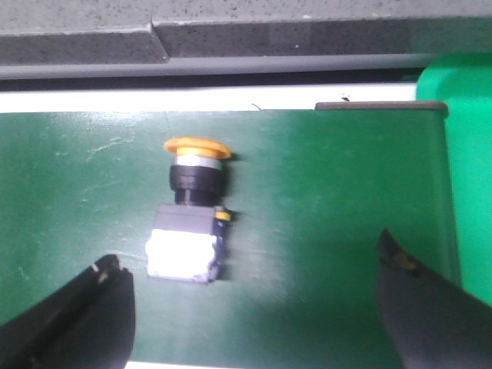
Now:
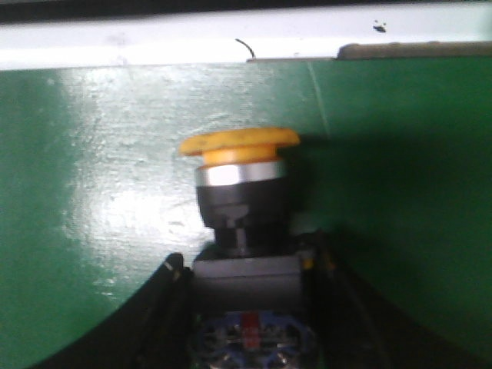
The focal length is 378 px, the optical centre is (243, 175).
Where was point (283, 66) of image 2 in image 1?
[281, 113]
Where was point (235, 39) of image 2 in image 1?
[253, 98]
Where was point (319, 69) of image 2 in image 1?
[302, 115]
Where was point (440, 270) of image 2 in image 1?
[377, 232]
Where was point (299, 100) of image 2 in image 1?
[291, 132]
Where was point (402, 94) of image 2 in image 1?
[351, 129]
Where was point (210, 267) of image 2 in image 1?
moved
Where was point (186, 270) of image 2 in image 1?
on the gripper
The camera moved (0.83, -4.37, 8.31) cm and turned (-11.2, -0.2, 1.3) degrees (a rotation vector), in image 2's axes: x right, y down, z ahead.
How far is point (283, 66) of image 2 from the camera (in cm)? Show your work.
Match in image 1: (281, 113)
Lens distortion: small
Without the rotation = (281, 113) rotated by (11.2, 0.2, -1.3) degrees = (282, 33)
Shift in y = 33 - 66 = -33 px
Pixels from centre = 33 - 175 = -142 px
Depth = (focal length * move down - pixels from centre * move ahead) / shift = (378 * (-4.37) - (-142) * 8.31) / (-33) = (-1651.86 - (-1180.02)) / (-33) = -471.84 / (-33) = 14.3 cm
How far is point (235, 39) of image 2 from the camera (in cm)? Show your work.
Match in image 1: (253, 98)
Lens distortion: small
Without the rotation = (253, 98) rotated by (11.2, 0.2, -1.3) degrees = (252, 17)
Shift in y = 17 - 39 = -22 px
Pixels from centre = 17 - 175 = -158 px
Depth = (focal length * move down - pixels from centre * move ahead) / shift = (378 * (-4.37) - (-158) * 8.31) / (-22) = (-1651.86 - (-1312.98)) / (-22) = -338.88 / (-22) = 15.4 cm
